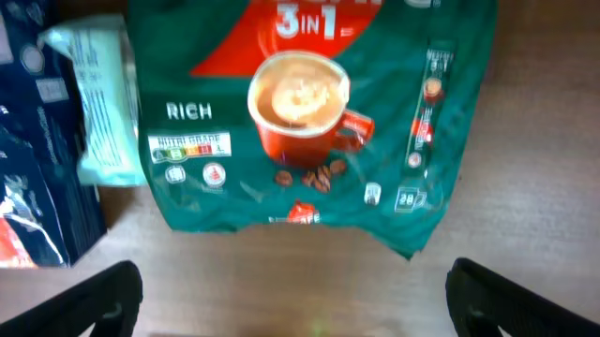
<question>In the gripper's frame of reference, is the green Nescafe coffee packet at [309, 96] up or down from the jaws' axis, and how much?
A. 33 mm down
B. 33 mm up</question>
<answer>B.</answer>
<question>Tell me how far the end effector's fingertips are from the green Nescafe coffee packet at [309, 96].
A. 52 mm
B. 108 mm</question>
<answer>B.</answer>
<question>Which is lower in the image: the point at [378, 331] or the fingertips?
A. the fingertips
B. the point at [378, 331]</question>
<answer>B.</answer>
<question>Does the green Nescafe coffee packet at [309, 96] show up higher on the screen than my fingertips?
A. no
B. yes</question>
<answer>B.</answer>
